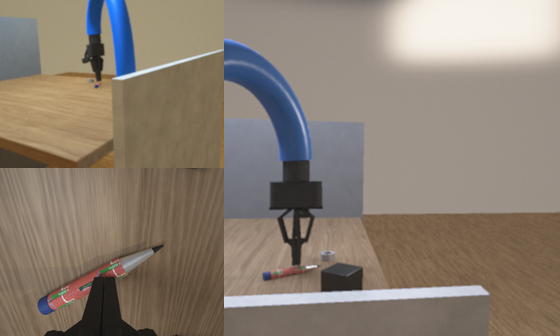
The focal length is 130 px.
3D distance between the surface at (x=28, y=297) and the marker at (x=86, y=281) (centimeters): 7.4
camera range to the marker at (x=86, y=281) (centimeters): 11.6
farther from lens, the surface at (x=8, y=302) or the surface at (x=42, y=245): surface at (x=8, y=302)
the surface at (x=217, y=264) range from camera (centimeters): 13.1
